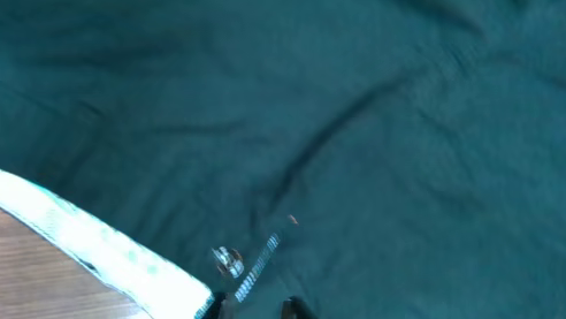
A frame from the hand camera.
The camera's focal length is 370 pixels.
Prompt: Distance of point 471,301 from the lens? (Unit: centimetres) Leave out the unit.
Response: 31.2

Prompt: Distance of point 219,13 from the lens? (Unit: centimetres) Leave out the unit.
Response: 21.9

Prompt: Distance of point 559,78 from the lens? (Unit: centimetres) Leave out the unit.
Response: 31.5

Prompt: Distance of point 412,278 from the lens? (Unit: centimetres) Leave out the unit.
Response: 28.9

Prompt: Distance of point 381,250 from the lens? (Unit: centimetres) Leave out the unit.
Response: 27.7

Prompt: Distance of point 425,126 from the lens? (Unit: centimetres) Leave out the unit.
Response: 27.7

